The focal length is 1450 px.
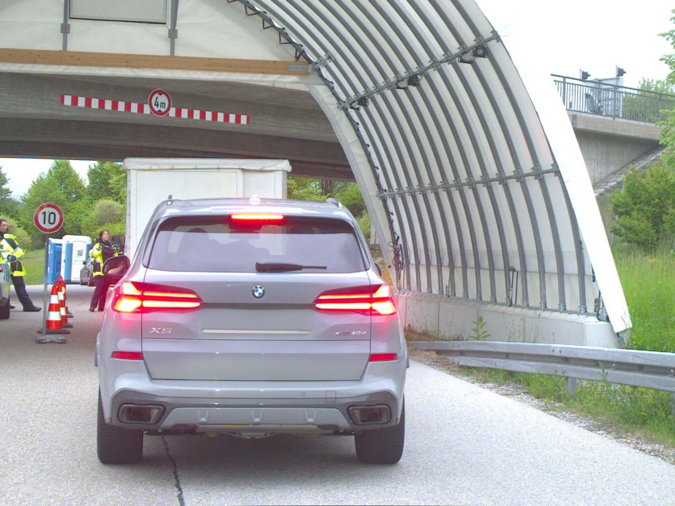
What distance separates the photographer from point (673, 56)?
28081 millimetres

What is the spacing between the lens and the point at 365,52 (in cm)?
2363

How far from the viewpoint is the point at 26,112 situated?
37.0 meters

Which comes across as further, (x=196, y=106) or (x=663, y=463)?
(x=196, y=106)

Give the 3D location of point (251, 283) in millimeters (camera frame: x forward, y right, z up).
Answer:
(8559, -510, -179)

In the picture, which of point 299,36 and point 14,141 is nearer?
point 299,36

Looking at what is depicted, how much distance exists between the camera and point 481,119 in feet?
66.5

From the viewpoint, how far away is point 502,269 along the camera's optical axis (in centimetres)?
2124

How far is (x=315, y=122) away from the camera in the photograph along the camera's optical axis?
4249 centimetres

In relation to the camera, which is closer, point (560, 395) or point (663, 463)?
point (663, 463)

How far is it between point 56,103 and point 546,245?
21.0 meters

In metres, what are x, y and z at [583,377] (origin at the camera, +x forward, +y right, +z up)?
(13.54, 2.30, -1.16)

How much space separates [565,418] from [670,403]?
99 cm

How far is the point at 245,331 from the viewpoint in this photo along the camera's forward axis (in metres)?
8.55

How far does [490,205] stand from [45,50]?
8907 mm

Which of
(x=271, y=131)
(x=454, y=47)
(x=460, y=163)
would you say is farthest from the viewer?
(x=271, y=131)

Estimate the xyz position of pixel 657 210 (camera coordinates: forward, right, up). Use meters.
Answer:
(36.45, 8.07, 1.07)

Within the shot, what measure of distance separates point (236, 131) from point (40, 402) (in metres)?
34.5

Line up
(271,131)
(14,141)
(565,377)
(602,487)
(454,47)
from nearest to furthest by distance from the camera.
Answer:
1. (602,487)
2. (565,377)
3. (454,47)
4. (271,131)
5. (14,141)

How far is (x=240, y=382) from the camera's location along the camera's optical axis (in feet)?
27.9

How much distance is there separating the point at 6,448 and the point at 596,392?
6028 mm

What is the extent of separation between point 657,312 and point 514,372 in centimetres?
252

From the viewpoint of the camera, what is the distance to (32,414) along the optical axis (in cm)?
1203
